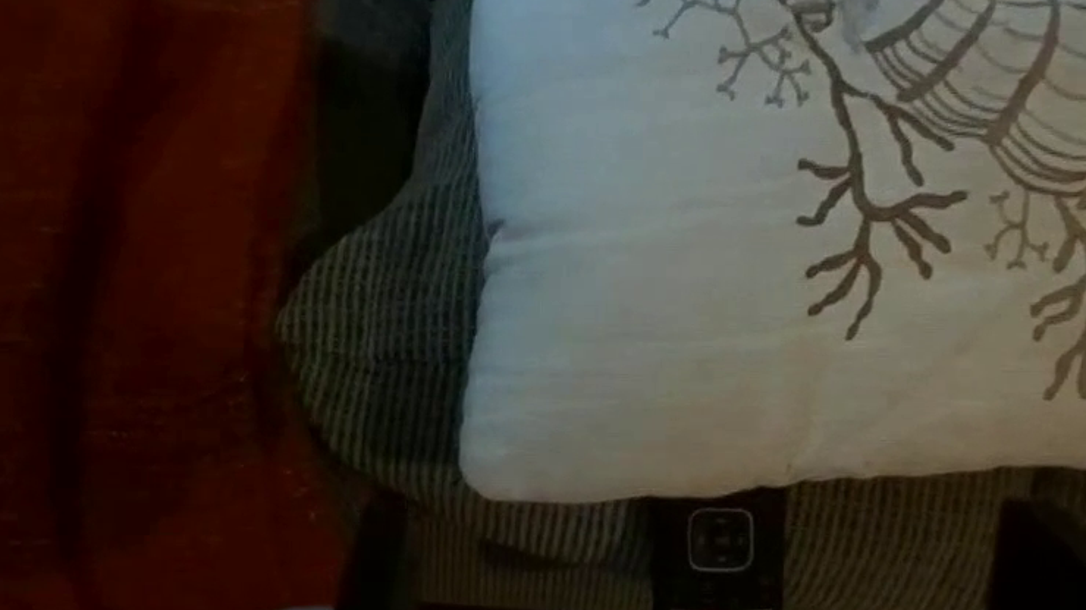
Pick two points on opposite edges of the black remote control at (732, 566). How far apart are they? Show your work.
True span: about 5.2 cm
Edges: (652, 566), (782, 566)
Span in pixels = 782 - 652 = 130 px
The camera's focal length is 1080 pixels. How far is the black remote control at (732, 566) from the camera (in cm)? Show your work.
Depth = focal length * true span / span in pixels = 1080 * 5.2 / 130 = 43.2 cm
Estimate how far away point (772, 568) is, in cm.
42.9
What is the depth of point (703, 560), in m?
0.43
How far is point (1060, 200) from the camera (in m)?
0.36
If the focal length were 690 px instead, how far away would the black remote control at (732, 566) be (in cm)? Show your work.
Depth = focal length * true span / span in pixels = 690 * 5.2 / 130 = 27.6 cm
